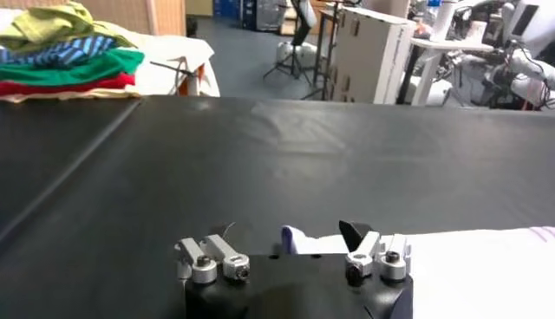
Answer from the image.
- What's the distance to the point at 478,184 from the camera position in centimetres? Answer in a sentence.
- In this image, the depth of the point at 478,184 is roughly 37.8 cm.
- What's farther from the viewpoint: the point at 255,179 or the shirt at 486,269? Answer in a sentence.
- Between the shirt at 486,269 and the point at 255,179, the one that lies farther from the camera is the point at 255,179.
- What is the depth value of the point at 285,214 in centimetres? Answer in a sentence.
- Looking through the camera, the point at 285,214 is about 30.7 cm away.
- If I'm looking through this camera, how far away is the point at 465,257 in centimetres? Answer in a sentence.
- The point at 465,257 lies at roughly 26.6 cm from the camera.
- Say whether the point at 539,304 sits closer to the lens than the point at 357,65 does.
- Yes
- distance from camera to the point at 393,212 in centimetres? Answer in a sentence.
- In this image, the depth of the point at 393,212 is roughly 32.1 cm.
